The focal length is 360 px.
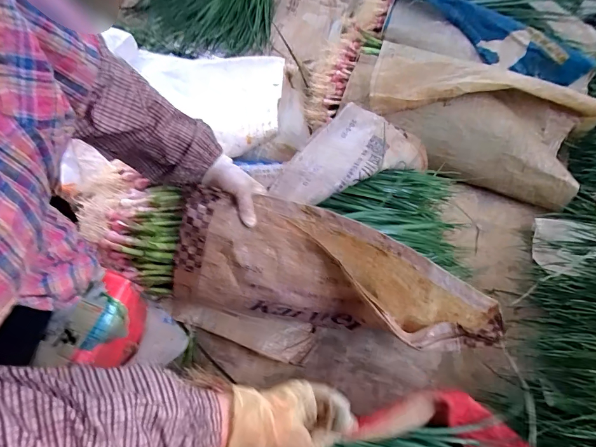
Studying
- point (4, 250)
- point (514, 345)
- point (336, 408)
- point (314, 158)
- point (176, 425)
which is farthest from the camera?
point (514, 345)

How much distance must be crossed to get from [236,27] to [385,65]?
0.62 meters

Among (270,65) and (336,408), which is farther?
(270,65)

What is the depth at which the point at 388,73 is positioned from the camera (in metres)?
0.90

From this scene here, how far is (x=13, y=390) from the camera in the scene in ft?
0.89

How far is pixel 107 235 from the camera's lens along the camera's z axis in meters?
0.57

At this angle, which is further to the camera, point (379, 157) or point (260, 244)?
point (379, 157)

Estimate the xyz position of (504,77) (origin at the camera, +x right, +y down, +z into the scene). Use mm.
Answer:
(462, -325, 796)

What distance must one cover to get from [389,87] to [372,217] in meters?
0.42

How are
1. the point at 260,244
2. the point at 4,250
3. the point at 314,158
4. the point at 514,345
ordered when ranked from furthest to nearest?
the point at 514,345 > the point at 314,158 > the point at 260,244 > the point at 4,250

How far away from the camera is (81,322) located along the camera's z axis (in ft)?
1.67

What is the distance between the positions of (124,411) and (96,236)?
35.0 cm

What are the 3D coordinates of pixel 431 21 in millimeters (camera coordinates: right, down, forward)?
(359, -541, 956)

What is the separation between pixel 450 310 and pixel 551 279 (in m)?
0.34

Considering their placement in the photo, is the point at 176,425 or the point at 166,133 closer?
the point at 176,425

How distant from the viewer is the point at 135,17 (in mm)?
1285

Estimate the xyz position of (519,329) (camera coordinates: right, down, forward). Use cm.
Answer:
(45.4, 21.8, 73.1)

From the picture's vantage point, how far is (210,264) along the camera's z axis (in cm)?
56.6

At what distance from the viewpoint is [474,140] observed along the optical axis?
33.66 inches

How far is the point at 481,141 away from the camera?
2.780 feet

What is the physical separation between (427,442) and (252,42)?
120.7 cm

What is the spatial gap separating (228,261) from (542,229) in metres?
0.73

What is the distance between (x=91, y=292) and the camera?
1.723 ft
